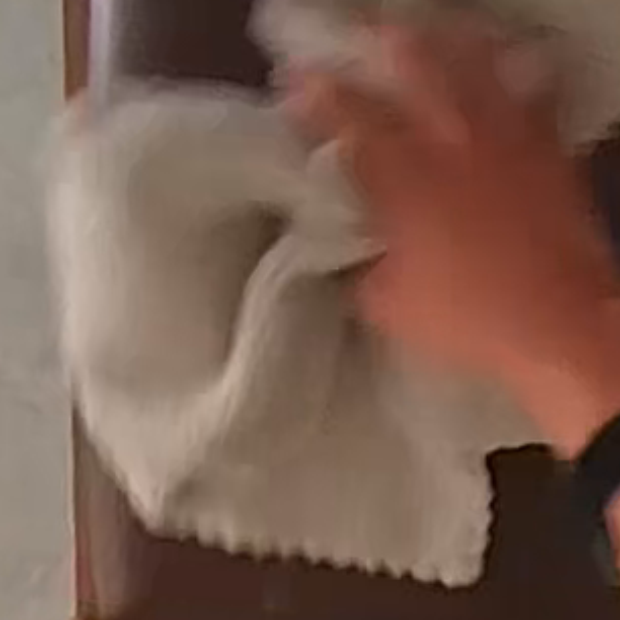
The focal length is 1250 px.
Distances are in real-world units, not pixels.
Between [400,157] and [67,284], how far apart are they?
0.15 meters

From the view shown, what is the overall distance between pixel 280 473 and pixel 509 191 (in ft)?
0.52

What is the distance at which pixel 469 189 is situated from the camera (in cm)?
47.4

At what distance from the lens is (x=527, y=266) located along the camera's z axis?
1.571ft

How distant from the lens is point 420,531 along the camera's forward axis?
0.56 metres

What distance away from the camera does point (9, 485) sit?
1.08 meters

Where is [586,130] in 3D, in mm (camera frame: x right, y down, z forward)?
(114, -74, 508)

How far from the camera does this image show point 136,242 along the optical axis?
476mm

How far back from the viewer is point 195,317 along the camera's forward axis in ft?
1.62

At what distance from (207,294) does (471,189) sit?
109 mm

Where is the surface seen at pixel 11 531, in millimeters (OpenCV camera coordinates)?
(-249, 184, 1091)

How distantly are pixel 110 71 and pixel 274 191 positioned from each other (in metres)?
0.14

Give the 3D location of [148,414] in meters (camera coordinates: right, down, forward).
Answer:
(-0.066, 0.042, 0.526)

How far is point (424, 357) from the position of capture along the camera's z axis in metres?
0.50

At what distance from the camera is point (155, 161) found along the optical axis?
0.45m

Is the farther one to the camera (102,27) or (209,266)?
(102,27)

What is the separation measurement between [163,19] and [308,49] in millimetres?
115

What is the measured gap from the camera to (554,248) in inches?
18.92

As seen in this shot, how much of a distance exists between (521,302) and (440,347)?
1.47 inches
